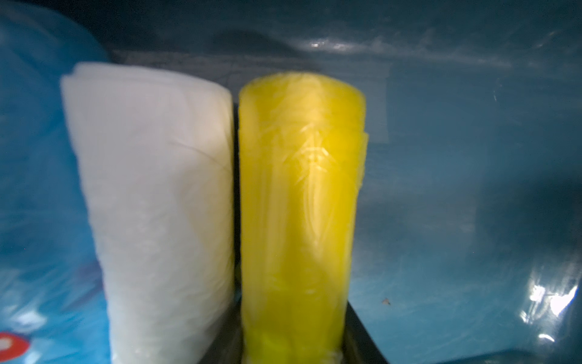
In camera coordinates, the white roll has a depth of 0.06 meters.
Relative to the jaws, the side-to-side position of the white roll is 0.04 meters left.
